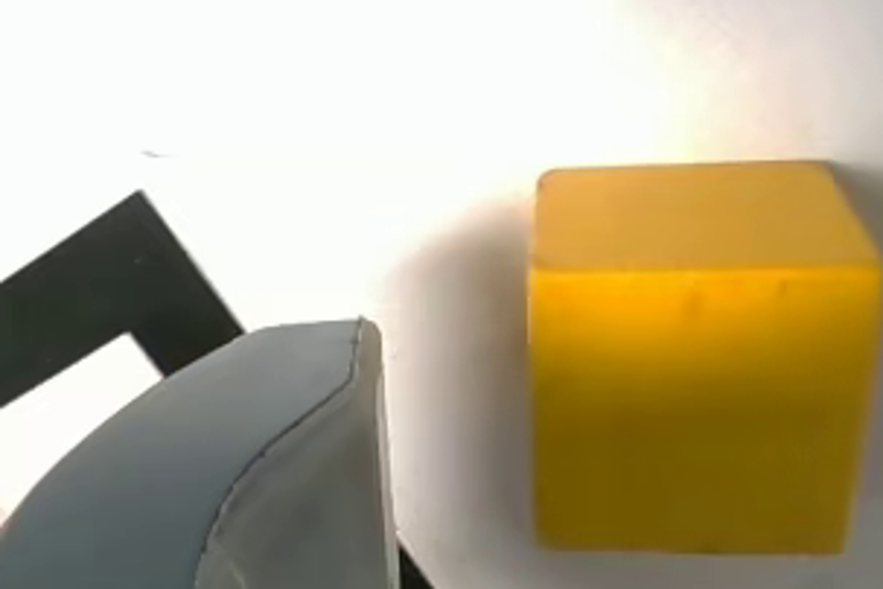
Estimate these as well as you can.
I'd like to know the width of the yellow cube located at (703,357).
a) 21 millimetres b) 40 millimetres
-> b) 40 millimetres
